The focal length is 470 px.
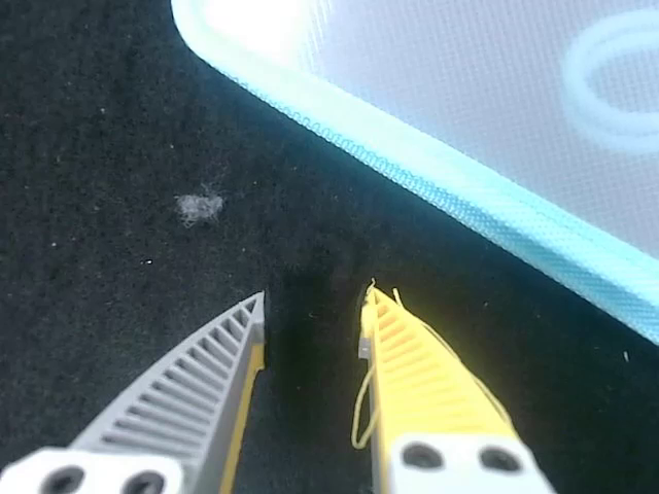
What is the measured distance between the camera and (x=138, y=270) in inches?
6.14

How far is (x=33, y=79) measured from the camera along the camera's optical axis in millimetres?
163

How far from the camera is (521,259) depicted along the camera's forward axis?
147 millimetres

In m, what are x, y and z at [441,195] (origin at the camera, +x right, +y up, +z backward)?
(0.036, 0.013, -0.136)

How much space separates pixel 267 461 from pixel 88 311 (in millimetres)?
76

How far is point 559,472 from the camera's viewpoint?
13.9cm

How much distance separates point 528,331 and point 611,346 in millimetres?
24

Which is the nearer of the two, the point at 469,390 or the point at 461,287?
the point at 469,390

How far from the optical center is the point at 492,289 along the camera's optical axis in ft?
0.481

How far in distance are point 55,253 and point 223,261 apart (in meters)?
0.058

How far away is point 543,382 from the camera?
0.143 m

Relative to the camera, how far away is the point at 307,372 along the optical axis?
148mm

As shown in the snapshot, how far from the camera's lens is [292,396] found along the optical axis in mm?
147

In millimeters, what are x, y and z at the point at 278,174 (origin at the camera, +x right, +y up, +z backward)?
(-13, 22, -155)

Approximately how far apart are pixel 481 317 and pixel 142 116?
13.0 centimetres

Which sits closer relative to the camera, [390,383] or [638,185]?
[390,383]

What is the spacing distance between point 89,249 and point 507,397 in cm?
14.2

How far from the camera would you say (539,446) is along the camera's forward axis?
0.459 feet

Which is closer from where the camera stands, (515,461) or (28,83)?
(515,461)

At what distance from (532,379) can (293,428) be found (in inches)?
2.93

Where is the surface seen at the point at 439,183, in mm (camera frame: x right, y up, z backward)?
(35, 16, -133)
